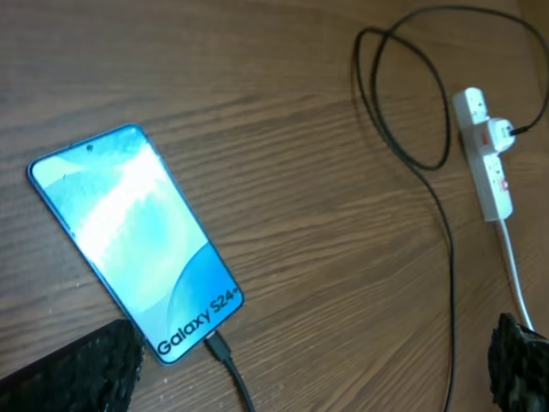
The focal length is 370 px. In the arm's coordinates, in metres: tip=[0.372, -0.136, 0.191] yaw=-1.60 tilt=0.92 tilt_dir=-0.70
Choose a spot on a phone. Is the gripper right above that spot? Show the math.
Phone: at (103, 182)
Going straight down, the gripper lands at: (128, 306)
Offset right in the picture ~ -0.025 m
Offset up in the picture ~ 0.080 m
Picture right, in the arm's axes = (cos(yaw), sin(yaw)) = (cos(-1.60), sin(-1.60)) = (-0.029, -1.000)
Picture up, in the arm's axes = (-sin(yaw), cos(yaw)) = (1.000, -0.029)
Move = offset right * picture right + offset up * picture up = -0.025 * (-0.029, -1.000) + 0.080 * (1.000, -0.029) = (0.081, 0.023) m
Goal = tip + move = (0.372, -0.136) + (0.081, 0.023) = (0.453, -0.113) m
Distance to move = sqrt(0.081**2 + 0.023**2) = 0.084 m
Lined up (within 0.02 m)? 0.084 >= 0.02, so no
